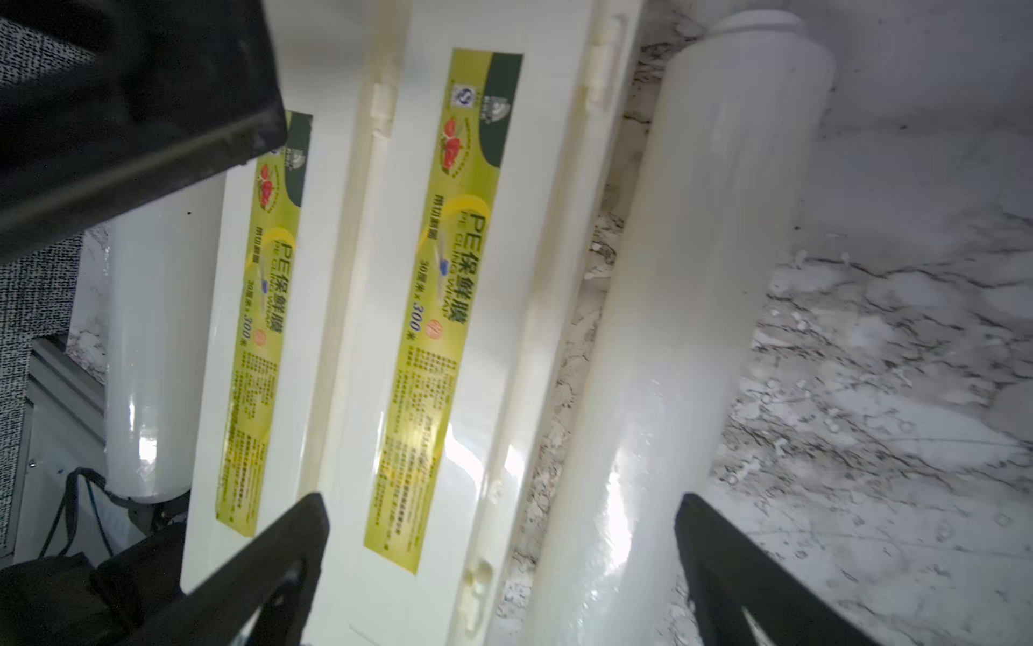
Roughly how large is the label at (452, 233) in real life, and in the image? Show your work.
True span ≈ 20.8 cm
Endpoints: (391, 560), (487, 51)
Apparent span = sqrt((487 - 391)^2 + (560 - 51)^2) = 518 px
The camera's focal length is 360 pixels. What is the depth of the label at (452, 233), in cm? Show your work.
Depth = focal length * true span / apparent span = 360 * 20.8 / 518 = 14.5 cm
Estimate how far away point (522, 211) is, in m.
0.14
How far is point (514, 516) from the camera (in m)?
0.16
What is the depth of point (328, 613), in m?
0.19
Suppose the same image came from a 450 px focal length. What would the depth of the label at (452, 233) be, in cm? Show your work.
Depth = focal length * true span / apparent span = 450 * 20.8 / 518 = 18.1 cm
